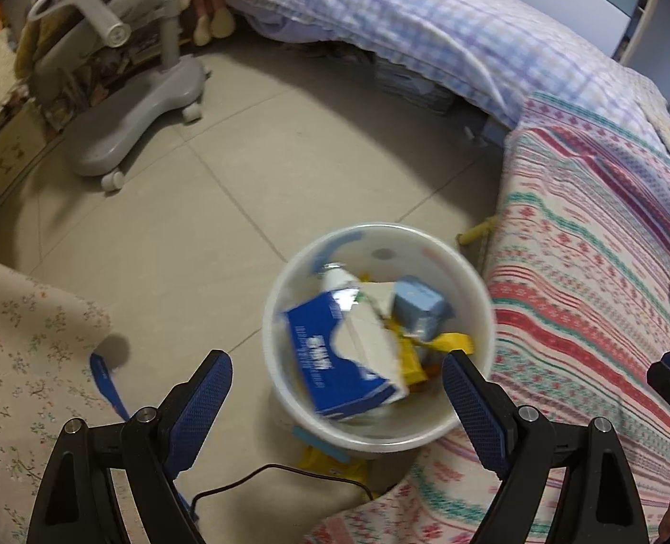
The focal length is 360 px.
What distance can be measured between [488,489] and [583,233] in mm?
283

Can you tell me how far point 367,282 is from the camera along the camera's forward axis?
29.0 cm

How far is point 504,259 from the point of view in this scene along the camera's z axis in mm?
247

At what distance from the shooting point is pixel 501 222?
281 millimetres

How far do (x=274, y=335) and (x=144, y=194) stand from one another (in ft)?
2.12

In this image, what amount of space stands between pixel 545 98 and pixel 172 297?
0.78 m

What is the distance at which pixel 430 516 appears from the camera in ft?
0.49

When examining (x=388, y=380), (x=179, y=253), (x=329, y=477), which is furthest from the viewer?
(x=179, y=253)

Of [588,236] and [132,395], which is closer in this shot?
[588,236]

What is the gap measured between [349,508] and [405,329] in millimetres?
372

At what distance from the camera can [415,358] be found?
0.25 meters

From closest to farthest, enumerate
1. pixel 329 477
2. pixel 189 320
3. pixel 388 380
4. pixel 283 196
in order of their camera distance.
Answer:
pixel 388 380, pixel 329 477, pixel 189 320, pixel 283 196

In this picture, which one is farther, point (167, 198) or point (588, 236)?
point (167, 198)

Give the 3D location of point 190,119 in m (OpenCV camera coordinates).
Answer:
(-0.428, -0.454, 0.713)

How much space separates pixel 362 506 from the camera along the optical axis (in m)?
0.21

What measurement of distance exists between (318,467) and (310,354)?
11.58 inches

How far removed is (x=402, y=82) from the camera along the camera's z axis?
74.7cm

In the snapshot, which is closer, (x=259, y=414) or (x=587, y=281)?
(x=587, y=281)

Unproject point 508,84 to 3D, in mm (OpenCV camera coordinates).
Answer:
(309, -340, 381)

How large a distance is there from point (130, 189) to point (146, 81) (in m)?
0.43

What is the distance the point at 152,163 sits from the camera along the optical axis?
2.168 ft

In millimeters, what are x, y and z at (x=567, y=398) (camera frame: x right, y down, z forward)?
(195, 106, 172)

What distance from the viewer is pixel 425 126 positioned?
755 millimetres
